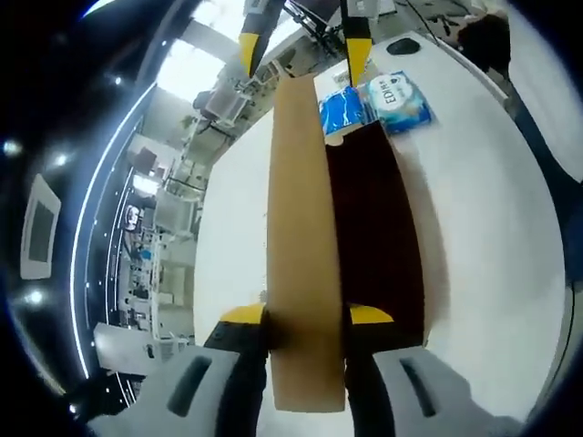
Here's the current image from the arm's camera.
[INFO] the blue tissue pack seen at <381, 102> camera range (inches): 10.6
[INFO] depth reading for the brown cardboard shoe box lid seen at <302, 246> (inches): 4.3
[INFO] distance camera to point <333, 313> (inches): 3.6
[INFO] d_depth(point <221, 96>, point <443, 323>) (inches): 84.3
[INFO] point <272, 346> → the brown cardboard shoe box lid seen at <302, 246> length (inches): 2.4
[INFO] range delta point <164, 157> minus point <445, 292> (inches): 152.6
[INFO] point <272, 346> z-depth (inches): 3.5
